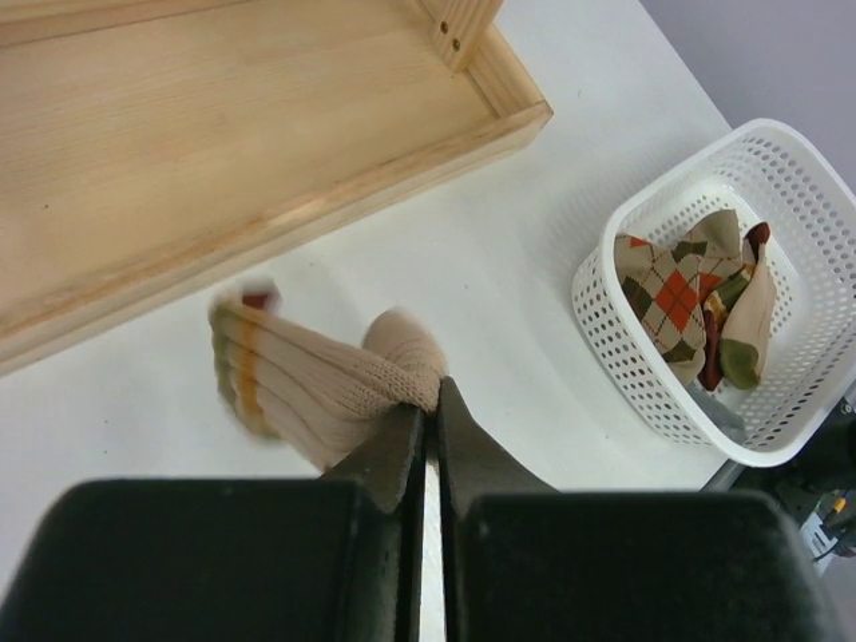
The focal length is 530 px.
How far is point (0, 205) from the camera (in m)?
0.34
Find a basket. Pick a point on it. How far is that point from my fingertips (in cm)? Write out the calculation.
Where the fingertips would meet: at (429, 388), depth: about 14.9 cm
Basket: at (765, 173), depth: about 57.5 cm
Forward = object depth - fingertip depth = 57.5 - 14.9 = 42.6 cm
Right of the fingertips: about 36.8 cm
Down from the fingertips: about -18.5 cm
Total distance = sqrt(forward^2 + right^2 + down^2) = sqrt(42.6^2 + 36.8^2 + (-18.5)^2) = 59.3 cm
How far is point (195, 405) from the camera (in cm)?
34.9
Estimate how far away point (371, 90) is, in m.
0.47
